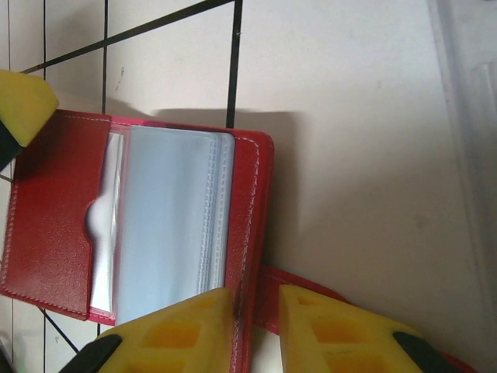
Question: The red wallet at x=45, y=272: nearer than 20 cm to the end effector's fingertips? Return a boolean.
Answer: true

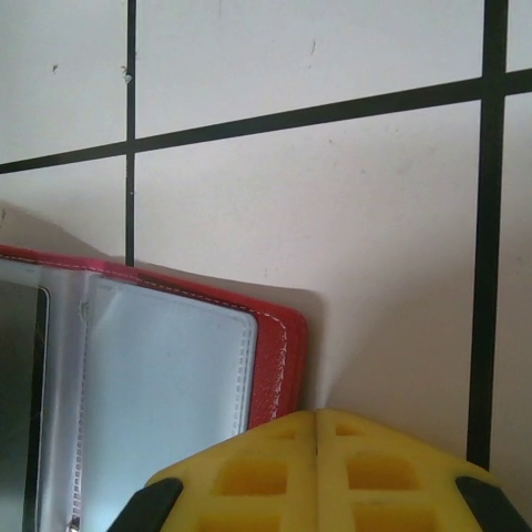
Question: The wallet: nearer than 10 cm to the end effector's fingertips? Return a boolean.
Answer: true

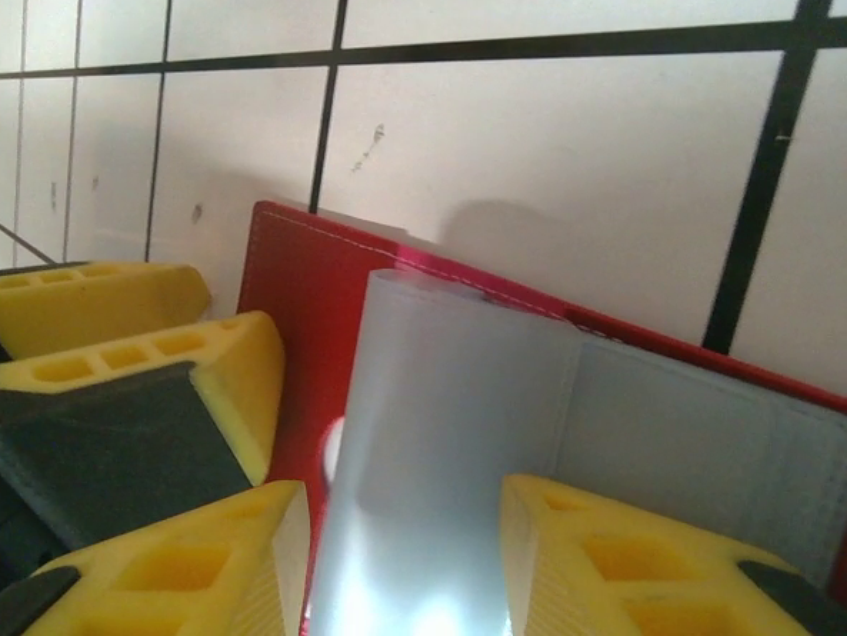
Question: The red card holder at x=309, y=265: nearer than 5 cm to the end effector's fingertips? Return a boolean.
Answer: false

